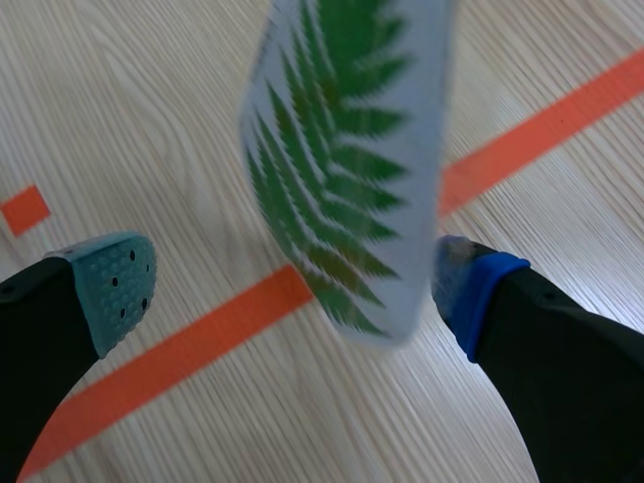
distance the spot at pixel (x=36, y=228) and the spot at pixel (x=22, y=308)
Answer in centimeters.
14.5 centimeters

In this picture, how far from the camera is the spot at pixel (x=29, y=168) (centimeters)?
20.2 centimeters

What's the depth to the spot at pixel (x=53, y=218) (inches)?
7.7 inches

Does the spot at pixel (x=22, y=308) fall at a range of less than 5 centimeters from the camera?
no

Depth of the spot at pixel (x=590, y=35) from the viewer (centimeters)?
22.0 centimeters

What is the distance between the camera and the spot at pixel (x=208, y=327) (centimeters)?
18.2 centimeters

